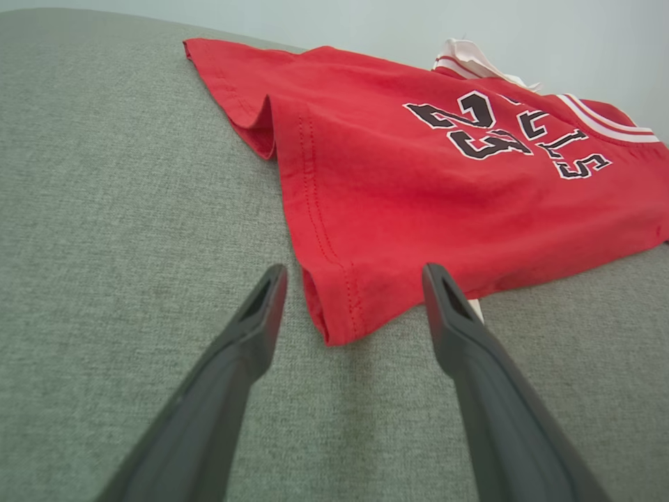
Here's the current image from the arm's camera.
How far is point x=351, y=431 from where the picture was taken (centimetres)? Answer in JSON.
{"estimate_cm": 12.1}
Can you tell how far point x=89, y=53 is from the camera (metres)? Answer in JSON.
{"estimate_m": 0.247}
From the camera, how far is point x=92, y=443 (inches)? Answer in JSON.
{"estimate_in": 4.3}
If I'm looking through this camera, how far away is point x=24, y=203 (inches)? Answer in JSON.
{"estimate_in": 5.9}
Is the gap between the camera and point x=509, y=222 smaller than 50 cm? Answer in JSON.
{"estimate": true}
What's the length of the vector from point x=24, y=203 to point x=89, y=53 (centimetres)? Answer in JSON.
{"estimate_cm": 16.6}
